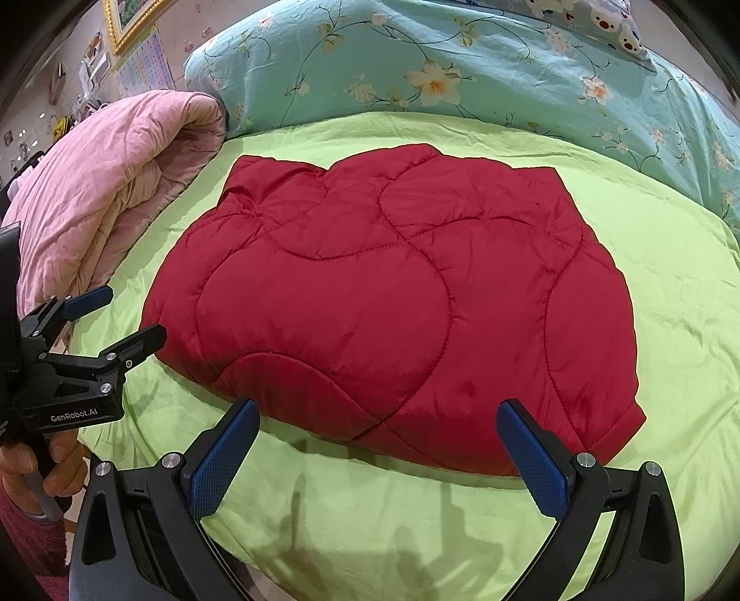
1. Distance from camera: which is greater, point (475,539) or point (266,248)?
Point (266,248).
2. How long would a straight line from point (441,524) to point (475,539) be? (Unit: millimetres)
28 mm.
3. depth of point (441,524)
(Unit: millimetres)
152 mm.
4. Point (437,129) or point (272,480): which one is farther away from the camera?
Point (437,129).
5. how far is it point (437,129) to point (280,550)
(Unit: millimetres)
643 mm.
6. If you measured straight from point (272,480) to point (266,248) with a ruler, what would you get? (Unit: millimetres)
192 mm.
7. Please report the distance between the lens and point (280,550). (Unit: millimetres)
156 mm.
